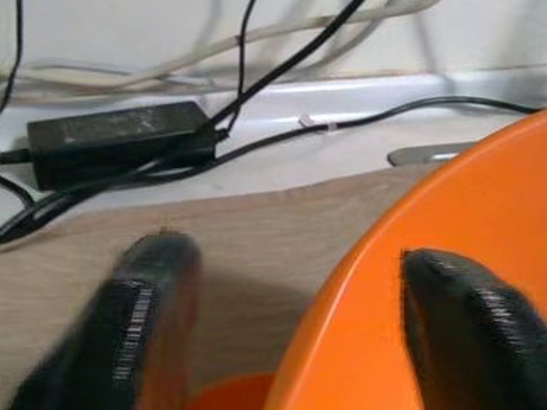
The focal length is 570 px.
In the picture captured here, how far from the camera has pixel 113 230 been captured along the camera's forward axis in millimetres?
349

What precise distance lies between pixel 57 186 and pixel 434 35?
1.143 ft

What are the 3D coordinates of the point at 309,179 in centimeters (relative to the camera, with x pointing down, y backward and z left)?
(-1.9, -43.0, -2.7)

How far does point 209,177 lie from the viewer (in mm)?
428

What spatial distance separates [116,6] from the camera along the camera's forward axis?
1.364 feet

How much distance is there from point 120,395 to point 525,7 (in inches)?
21.96

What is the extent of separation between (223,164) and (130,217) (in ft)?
0.343

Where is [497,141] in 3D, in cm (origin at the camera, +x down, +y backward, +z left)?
(-1.9, -17.2, -6.7)

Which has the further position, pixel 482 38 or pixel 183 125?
pixel 482 38

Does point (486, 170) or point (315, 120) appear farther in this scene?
point (315, 120)

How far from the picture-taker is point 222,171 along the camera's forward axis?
43.6 centimetres

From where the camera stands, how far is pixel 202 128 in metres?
0.425

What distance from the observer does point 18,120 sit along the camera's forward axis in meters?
0.422

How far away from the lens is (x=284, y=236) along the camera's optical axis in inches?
14.16

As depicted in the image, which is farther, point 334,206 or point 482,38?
point 482,38

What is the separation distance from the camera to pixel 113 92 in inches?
17.19

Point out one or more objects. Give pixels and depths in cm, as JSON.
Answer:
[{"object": "black power brick", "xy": [123, 138], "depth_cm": 41.0}]

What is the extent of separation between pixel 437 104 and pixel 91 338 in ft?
1.678
